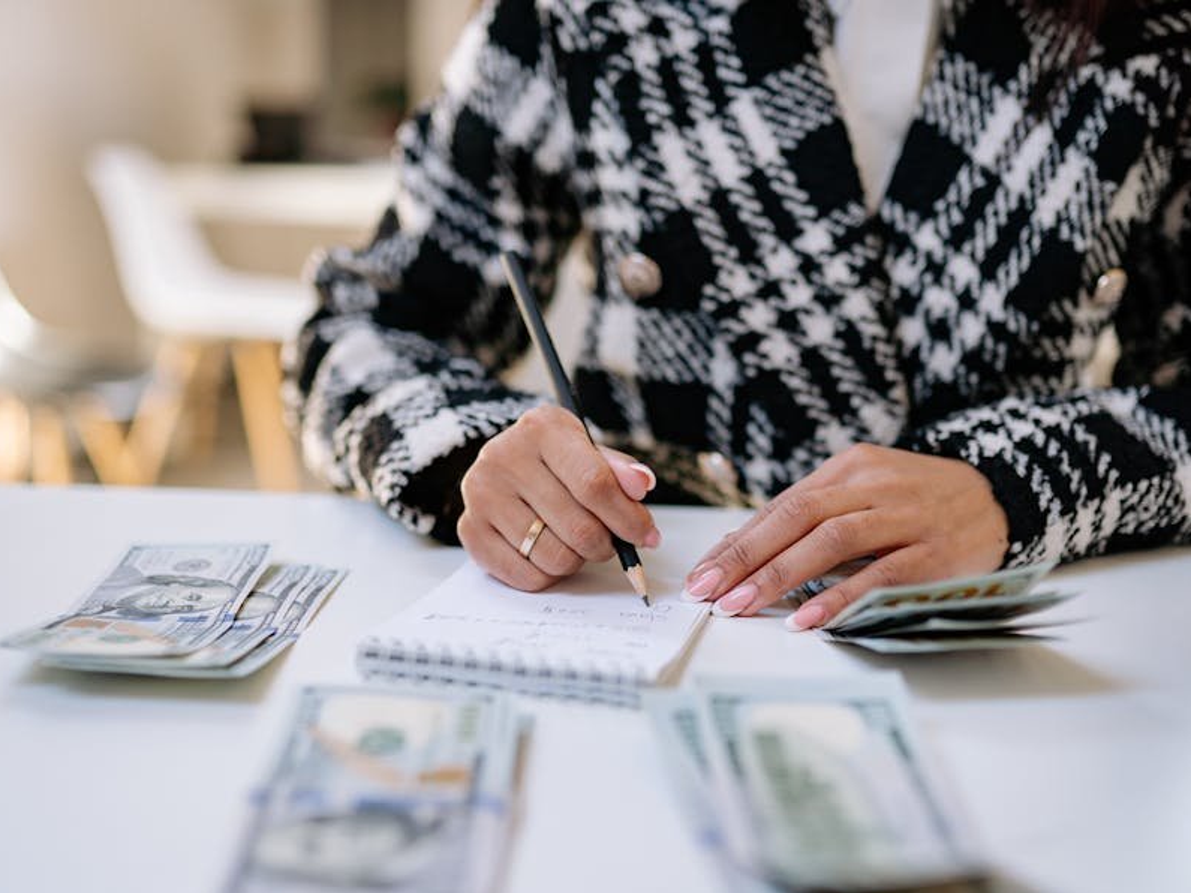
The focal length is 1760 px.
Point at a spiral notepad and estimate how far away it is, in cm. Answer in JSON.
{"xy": [540, 636], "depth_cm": 65.3}
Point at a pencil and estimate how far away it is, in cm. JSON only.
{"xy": [567, 399], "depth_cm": 77.2}
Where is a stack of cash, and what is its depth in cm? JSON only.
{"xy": [845, 833], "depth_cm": 50.2}
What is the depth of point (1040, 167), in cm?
83.7
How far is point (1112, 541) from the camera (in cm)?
77.3
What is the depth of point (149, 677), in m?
0.62
